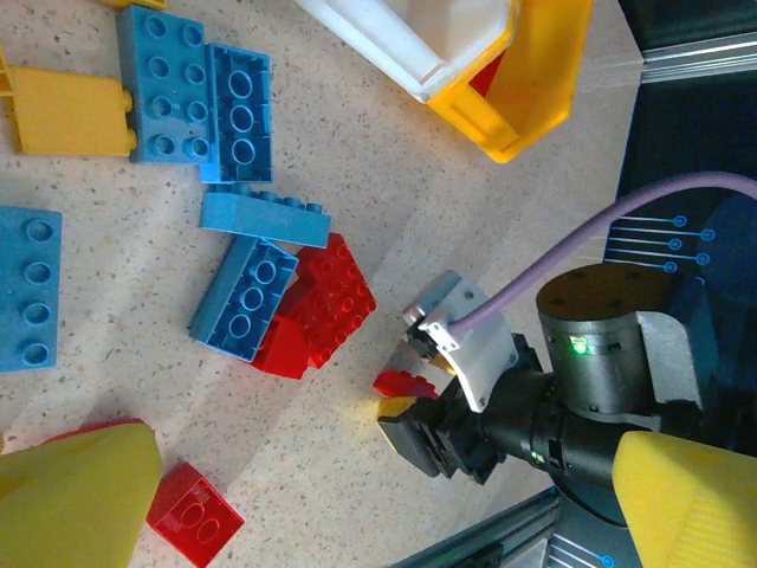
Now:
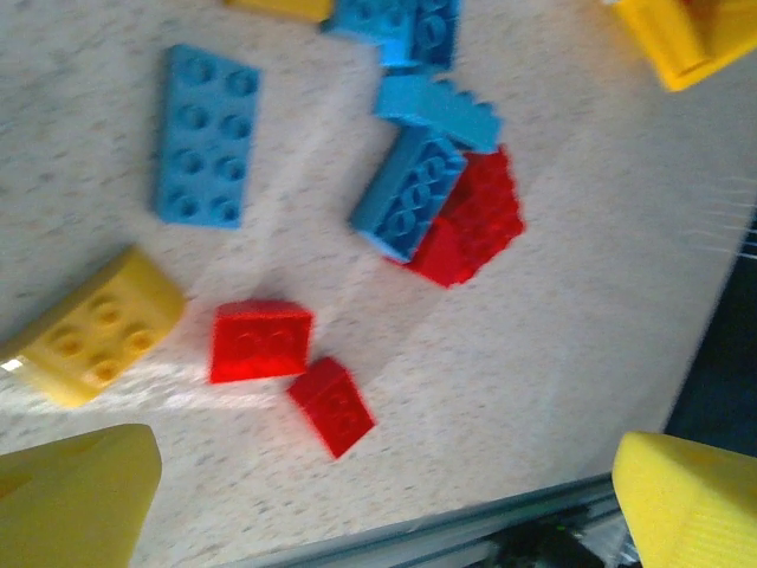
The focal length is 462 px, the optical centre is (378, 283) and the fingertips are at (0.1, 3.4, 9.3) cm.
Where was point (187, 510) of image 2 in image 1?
out of view
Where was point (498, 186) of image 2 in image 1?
[342, 271]
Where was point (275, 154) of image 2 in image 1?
[94, 281]
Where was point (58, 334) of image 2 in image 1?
out of view
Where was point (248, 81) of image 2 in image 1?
[46, 225]
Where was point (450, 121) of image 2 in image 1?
[273, 227]
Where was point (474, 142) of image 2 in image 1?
[304, 241]
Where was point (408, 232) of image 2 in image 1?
[247, 334]
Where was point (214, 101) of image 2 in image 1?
[7, 250]
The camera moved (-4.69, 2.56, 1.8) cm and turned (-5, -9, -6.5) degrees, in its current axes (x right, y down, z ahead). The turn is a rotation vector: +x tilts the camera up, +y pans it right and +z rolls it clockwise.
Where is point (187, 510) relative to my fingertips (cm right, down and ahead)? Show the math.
Match in image 1: out of view, so can't triangulate
Depth by eye ≈ 23.5 cm
Right of the camera ≈ -9.8 cm
Down from the camera ≈ 11.7 cm
Offset = (right, down, depth) - fingertips = (-9.8, 11.7, 23.5) - (0.1, 3.4, 9.3) = (-9.9, 8.3, 14.2) cm
Between the fingers? no
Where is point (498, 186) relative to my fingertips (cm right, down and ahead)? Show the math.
Match in image 1: (342, 271)
Lens distortion: small
With the camera's turn undone = (342, 271) rotated by (5, 9, 6.5) degrees = (419, 231)
Disparity in x = 419 - 498 = -79 px
Pixels from centre = 419 - 378 = 41 px
Depth = (focal length × move right - pixels from centre × move ahead) / disparity = (462 × (-4.69) - 41 × 1.8) / (-79) = (-2166.78 - 73.8) / (-79) = -2240.58 / (-79) = 28.4 cm
Right of the camera = (x - centre x) × depth / focal length = (498 - 378) × 28.4 / 462 = 7.4 cm
Down from the camera = (y - centre y) × depth / focal length = (186 - 283) × 28.4 / 462 = -6.0 cm
Offset = (right, down, depth) - fingertips = (7.4, -6.0, 28.4) - (0.1, 3.4, 9.3) = (7.3, -9.4, 19.1) cm
Between the fingers? no
